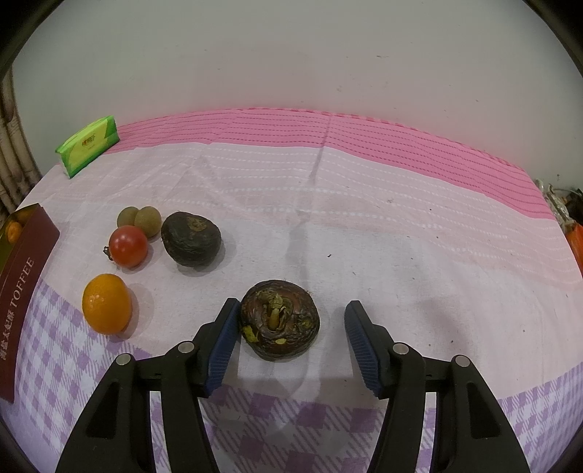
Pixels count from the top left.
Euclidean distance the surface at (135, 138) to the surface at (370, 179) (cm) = 40.6
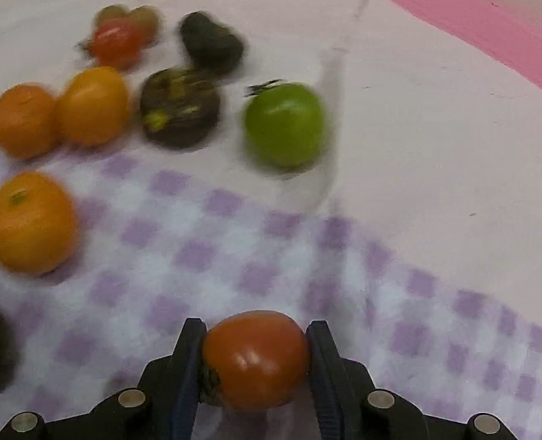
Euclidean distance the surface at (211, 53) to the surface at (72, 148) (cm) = 8.3
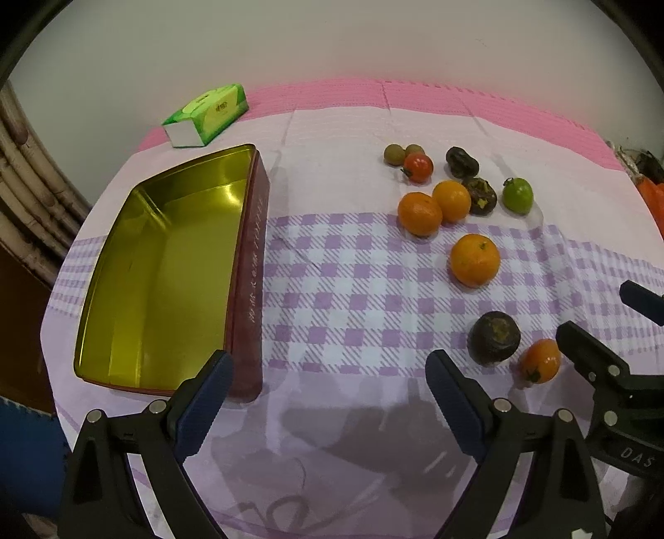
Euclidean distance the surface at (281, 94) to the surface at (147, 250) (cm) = 39.3
